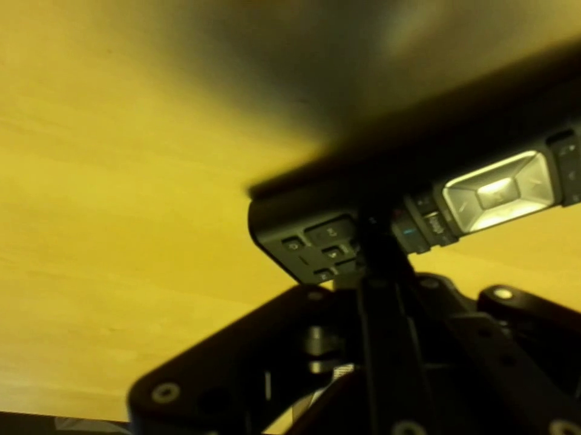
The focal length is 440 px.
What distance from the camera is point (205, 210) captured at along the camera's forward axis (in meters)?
0.203

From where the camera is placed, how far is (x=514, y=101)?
15.2 centimetres

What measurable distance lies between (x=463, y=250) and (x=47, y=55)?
0.202 metres

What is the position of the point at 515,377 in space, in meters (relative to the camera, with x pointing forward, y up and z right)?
(0.082, -0.030, 0.042)

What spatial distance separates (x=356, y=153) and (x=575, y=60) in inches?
3.06

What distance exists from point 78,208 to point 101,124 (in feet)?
0.181

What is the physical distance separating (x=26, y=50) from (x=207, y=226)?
100mm

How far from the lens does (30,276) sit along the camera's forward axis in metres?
0.248

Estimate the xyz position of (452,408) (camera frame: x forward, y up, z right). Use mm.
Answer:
(83, -36, 30)

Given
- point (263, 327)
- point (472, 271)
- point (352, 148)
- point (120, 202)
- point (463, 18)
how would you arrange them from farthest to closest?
point (472, 271), point (120, 202), point (352, 148), point (463, 18), point (263, 327)

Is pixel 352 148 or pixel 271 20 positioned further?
pixel 352 148

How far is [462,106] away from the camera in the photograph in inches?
6.21

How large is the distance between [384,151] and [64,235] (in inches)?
6.25

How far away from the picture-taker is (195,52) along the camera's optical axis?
14.3cm

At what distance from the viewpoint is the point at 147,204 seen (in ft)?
0.656

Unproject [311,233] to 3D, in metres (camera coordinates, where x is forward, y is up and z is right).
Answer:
(0.174, -0.006, 0.008)

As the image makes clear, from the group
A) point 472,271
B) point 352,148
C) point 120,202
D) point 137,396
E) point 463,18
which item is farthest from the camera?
point 472,271

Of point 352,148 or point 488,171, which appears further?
point 352,148

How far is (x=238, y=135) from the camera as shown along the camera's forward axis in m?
0.169

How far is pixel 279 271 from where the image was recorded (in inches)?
9.49

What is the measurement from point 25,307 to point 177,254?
0.390ft

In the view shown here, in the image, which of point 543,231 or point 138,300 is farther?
point 138,300

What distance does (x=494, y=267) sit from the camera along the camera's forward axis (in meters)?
0.242
